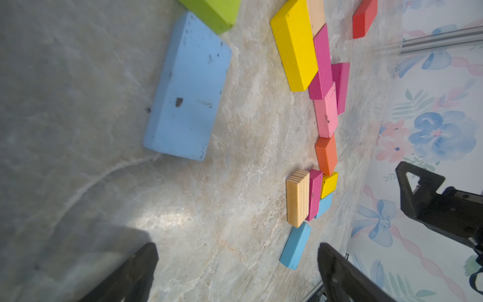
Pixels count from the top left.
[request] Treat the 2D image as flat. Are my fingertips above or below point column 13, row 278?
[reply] above
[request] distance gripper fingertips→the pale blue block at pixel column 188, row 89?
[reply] 3.3 inches
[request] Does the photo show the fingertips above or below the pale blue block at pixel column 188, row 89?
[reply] below
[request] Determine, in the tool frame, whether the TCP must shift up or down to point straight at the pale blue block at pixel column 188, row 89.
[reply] up
